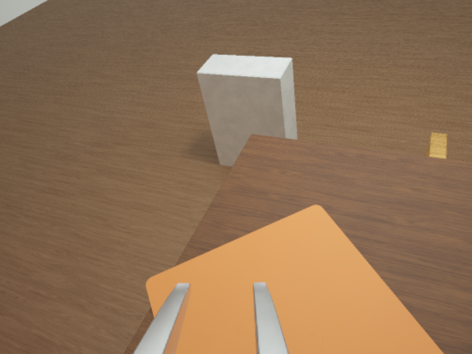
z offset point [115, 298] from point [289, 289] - 1062 mm.
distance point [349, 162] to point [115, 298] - 1258 mm.
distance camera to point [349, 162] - 673 mm.
